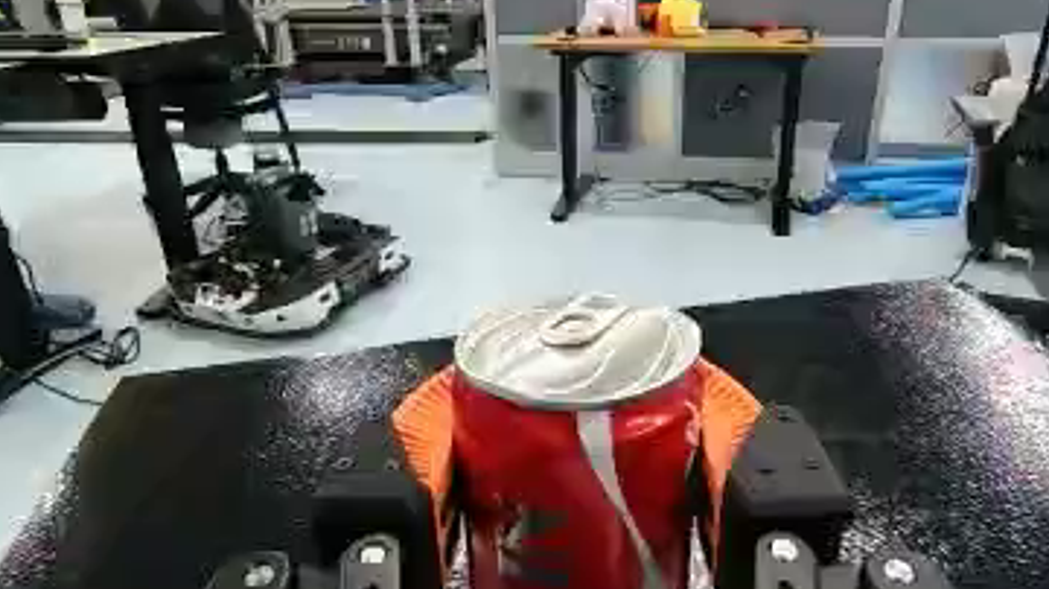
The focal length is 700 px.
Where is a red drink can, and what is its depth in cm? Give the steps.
Location: (575, 564)
Edges: (467, 526), (689, 526)
Size in the image = 689 - 467 = 222 px
Actual size ≈ 4.9 cm
Depth = focal length · actual size / size in the image = 700 · 4.9 / 222 = 15.5 cm
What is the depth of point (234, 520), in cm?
25.5
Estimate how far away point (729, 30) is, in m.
2.766
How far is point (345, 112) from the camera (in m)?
4.756
